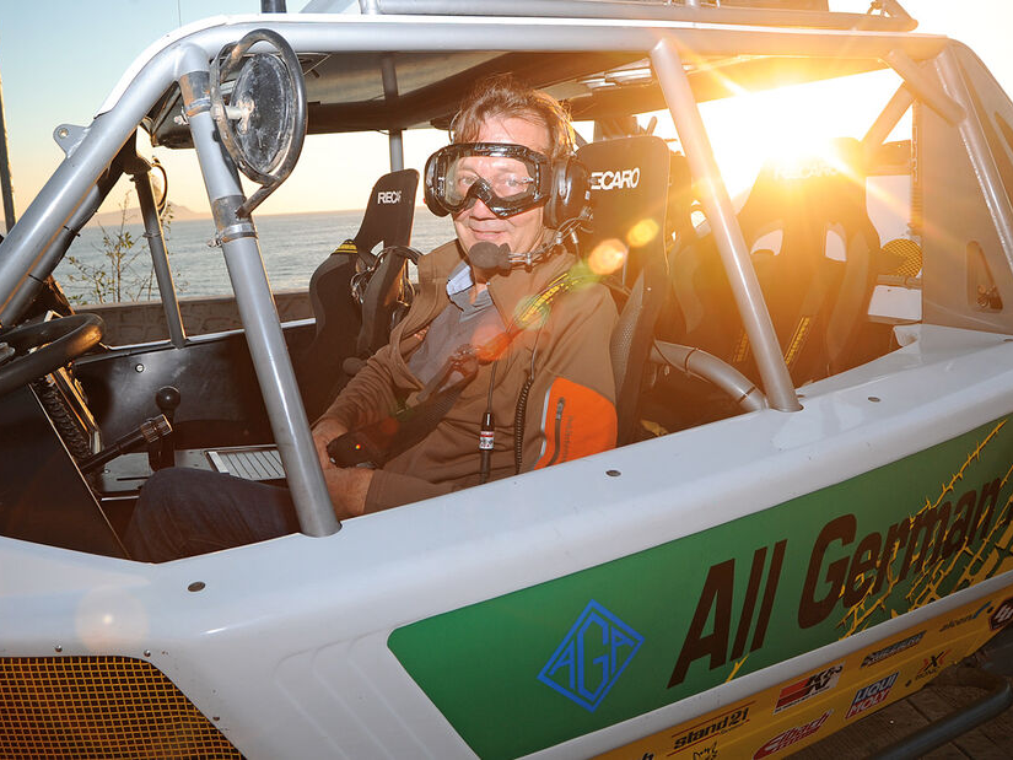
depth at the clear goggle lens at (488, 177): 1455 millimeters
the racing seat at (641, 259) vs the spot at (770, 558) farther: the racing seat at (641, 259)
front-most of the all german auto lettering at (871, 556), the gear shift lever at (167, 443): the all german auto lettering
